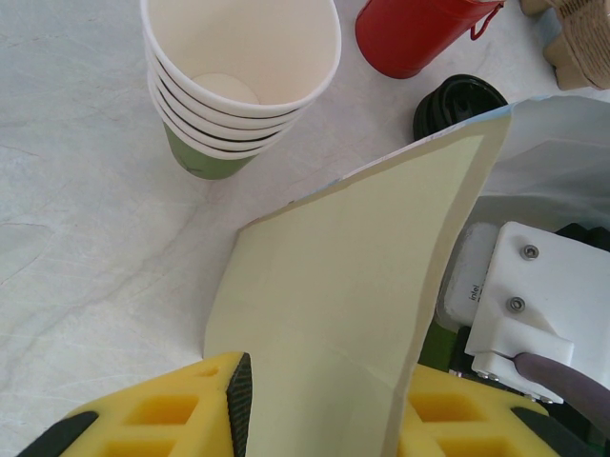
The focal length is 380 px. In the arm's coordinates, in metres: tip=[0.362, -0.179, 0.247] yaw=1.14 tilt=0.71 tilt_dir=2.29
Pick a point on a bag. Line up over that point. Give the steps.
Bag: at (353, 286)
Going straight down, the gripper lands at: (302, 371)
Offset right in the image ≈ 0.009 m
Offset up in the image ≈ 0.021 m
Image right, in the arm's axes = (cos(yaw), sin(yaw)) = (cos(1.14), sin(1.14)) = (0.418, 0.909)
Image up, in the arm's axes = (-sin(yaw), cos(yaw)) = (-0.909, 0.418)
Move = offset right * image right + offset up * image up = 0.009 * (0.418, 0.909) + 0.021 * (-0.909, 0.418) = (-0.015, 0.017) m
New position = tip + move = (0.362, -0.179) + (-0.015, 0.017) = (0.347, -0.162) m
Length of the move = sqrt((-0.015)^2 + 0.017^2) = 0.023 m
Lined up already (within 0.02 m)? 0.023 >= 0.02, so no
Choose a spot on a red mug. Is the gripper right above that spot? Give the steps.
Red mug: at (419, 33)
Going straight down, the gripper lands at: (302, 371)
Offset right in the image ≈ 0.169 m
Offset up in the image ≈ 0.253 m
Image right, in the arm's axes = (cos(yaw), sin(yaw)) = (cos(1.14), sin(1.14)) = (0.418, 0.909)
Image up, in the arm's axes = (-sin(yaw), cos(yaw)) = (-0.909, 0.418)
Move = offset right * image right + offset up * image up = 0.169 * (0.418, 0.909) + 0.253 * (-0.909, 0.418) = (-0.159, 0.259) m
New position = tip + move = (0.362, -0.179) + (-0.159, 0.259) = (0.203, 0.080) m
Length of the move = sqrt((-0.159)^2 + 0.259^2) = 0.304 m
Lined up (within 0.02 m)? 0.304 >= 0.02, so no
